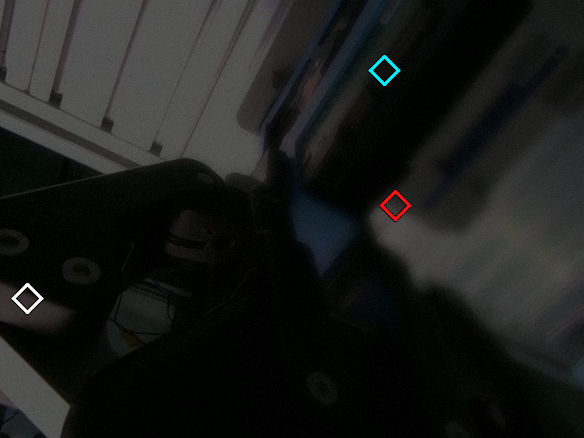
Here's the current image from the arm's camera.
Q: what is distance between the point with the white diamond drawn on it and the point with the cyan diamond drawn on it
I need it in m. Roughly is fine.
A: 0.10 meters
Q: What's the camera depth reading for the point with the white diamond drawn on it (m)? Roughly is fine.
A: 0.06 meters
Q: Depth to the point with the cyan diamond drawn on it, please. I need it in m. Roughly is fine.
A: 0.12 meters
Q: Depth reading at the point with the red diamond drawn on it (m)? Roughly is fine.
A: 0.34 meters
